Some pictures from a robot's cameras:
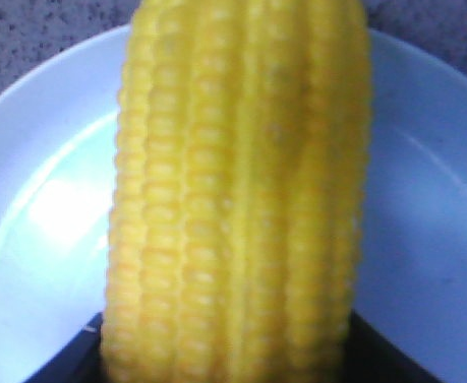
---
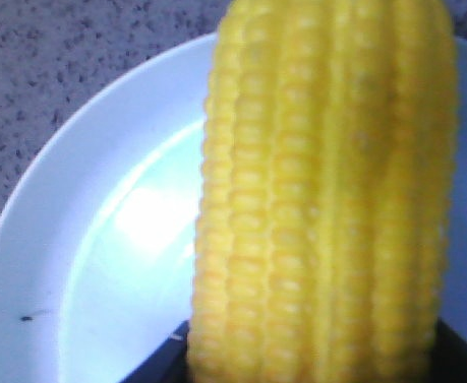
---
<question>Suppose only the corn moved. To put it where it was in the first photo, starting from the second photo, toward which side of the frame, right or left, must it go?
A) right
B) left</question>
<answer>B</answer>
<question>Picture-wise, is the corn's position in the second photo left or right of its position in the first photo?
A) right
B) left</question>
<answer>A</answer>
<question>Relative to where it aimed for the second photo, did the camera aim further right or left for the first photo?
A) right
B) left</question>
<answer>A</answer>
